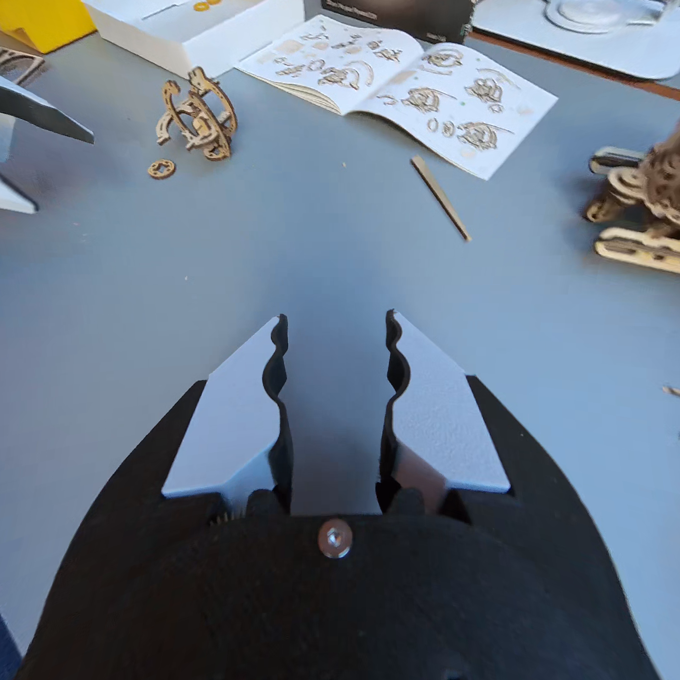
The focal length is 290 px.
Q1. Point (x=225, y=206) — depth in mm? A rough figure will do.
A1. Approx. 228mm.

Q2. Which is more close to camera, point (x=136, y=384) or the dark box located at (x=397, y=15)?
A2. Point (x=136, y=384).

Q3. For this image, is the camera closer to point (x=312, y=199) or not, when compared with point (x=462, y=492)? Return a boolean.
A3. False

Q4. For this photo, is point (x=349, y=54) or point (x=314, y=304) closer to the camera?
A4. Point (x=314, y=304).

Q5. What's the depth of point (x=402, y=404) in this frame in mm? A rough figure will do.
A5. Approx. 82mm.

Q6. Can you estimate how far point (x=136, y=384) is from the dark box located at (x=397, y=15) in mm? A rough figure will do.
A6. Approx. 458mm.

